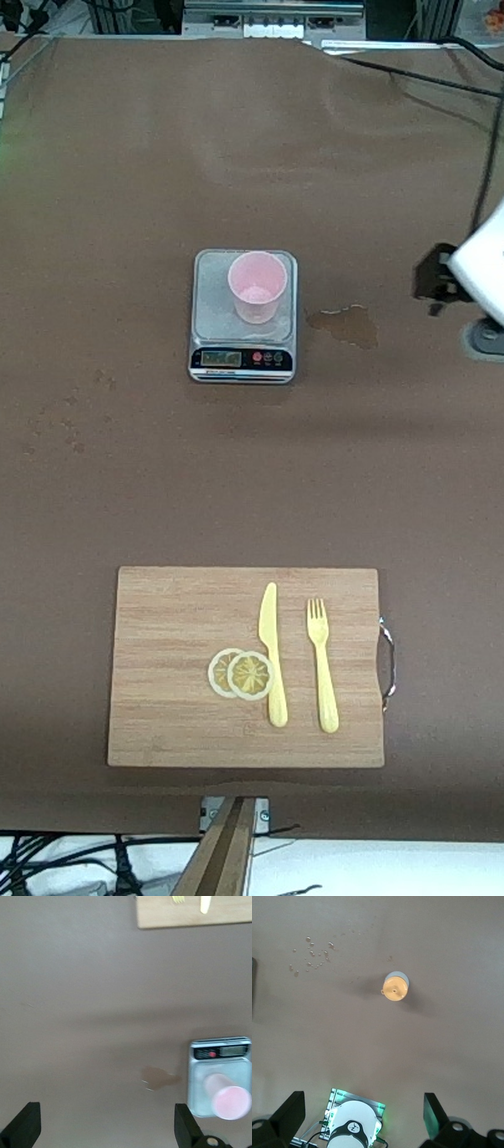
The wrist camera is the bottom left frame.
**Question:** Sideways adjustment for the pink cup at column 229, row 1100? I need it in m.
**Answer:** Right 0.223 metres.

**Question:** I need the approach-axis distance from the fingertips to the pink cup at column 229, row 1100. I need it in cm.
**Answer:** 27.8 centimetres.

